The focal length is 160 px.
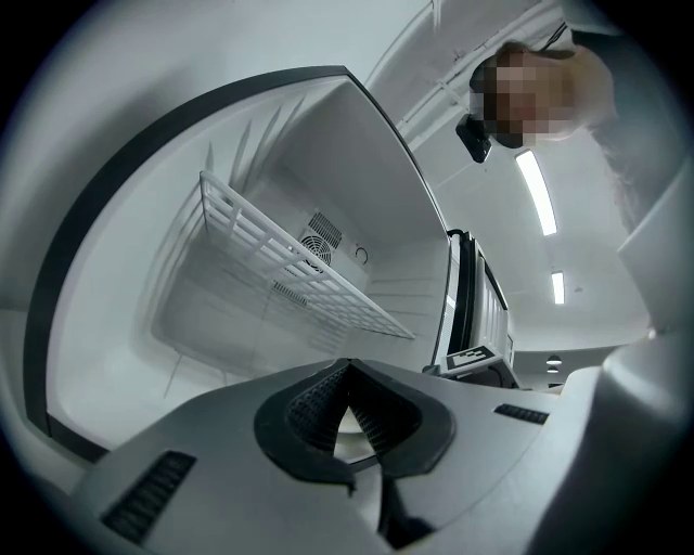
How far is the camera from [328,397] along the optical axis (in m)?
0.077

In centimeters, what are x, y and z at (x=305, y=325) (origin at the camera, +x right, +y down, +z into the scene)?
(-8.4, 9.5, 32.3)

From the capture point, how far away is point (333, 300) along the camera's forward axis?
247 mm

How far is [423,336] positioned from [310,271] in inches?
9.20

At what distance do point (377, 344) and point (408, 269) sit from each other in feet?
0.613

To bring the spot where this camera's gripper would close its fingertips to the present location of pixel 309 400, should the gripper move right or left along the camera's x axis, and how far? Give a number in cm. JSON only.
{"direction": "left", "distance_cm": 2.5}

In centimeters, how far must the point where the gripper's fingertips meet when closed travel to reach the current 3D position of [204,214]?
20.2

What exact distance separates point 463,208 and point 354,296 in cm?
306.9

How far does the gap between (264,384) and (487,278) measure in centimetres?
51.9

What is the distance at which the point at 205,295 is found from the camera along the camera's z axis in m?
0.204

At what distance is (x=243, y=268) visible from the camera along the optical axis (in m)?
0.247

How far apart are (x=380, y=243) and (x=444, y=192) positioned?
2.535 m

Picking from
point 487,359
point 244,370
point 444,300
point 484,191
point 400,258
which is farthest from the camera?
point 484,191

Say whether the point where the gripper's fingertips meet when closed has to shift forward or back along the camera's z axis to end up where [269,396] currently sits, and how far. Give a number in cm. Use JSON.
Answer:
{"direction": "back", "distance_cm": 5.2}

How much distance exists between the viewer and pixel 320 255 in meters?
0.339

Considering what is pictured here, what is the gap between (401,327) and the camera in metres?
0.250

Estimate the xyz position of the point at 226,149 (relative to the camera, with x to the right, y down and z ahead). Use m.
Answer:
(-0.092, -0.100, 0.089)

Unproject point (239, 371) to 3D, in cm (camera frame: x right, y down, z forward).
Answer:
(-18.0, 15.5, 22.5)

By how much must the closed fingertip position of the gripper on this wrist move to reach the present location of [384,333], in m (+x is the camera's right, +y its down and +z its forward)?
(0.071, 0.059, 0.216)

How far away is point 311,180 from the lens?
1.050ft

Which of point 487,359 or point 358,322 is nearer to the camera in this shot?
point 487,359

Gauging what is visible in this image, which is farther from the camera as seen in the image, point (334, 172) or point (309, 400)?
point (334, 172)

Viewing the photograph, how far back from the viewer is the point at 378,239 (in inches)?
16.60

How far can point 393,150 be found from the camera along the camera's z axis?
222mm

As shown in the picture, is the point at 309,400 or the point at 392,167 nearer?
the point at 309,400

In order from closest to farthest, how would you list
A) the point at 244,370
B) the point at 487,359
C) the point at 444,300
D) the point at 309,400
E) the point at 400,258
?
the point at 309,400 → the point at 487,359 → the point at 244,370 → the point at 444,300 → the point at 400,258

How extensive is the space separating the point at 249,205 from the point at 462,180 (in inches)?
112.15
